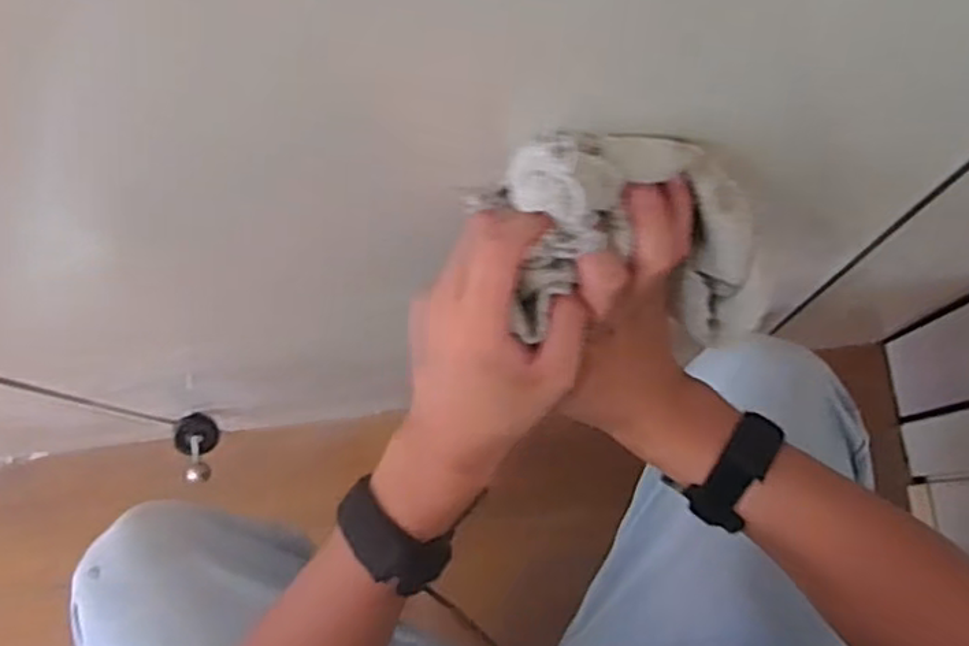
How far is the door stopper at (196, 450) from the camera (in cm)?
77.1
